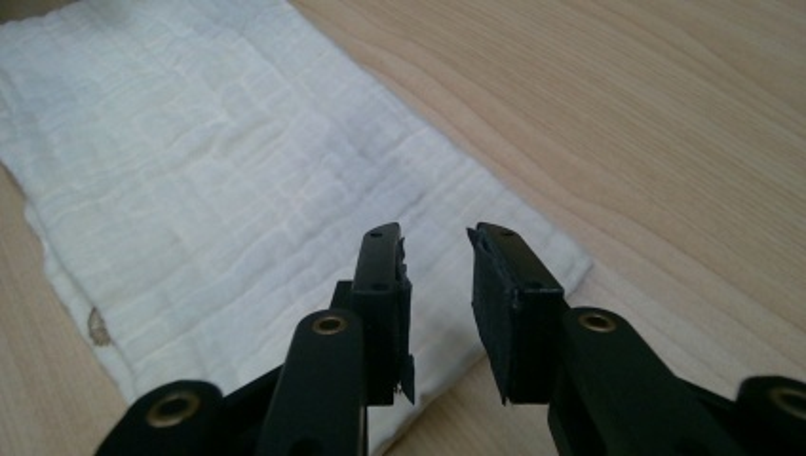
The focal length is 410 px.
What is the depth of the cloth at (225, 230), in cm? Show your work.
Physical size ~ 15.8 cm
Edges: (109, 371), (360, 69)
Apparent size = sqrt((360 - 109)**2 + (371 - 69)**2) = 393 px
Distance from the camera = focal length * physical size / apparent size = 410 * 15.8 / 393 = 16.5 cm
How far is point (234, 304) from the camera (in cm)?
14.4
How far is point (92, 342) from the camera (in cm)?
14.1
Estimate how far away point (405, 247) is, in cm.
15.1
